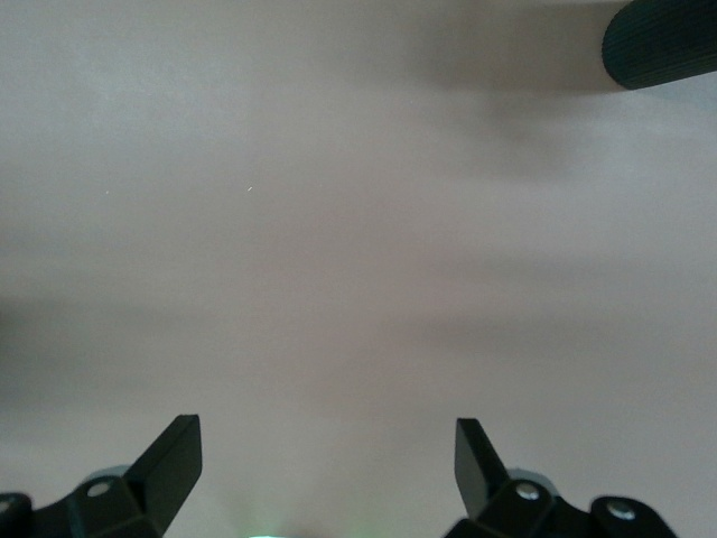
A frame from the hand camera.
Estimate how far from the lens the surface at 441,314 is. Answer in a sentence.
It's roughly 0.579 meters from the lens.

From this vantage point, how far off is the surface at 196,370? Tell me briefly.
Approximately 0.589 meters.

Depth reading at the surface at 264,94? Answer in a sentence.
Its depth is about 0.502 meters.

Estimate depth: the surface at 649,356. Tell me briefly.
About 0.606 meters.

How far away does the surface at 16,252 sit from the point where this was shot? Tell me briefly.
Roughly 0.539 meters.

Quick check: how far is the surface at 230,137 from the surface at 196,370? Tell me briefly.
Looks like 0.312 meters.

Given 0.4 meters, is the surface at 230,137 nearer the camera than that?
nope

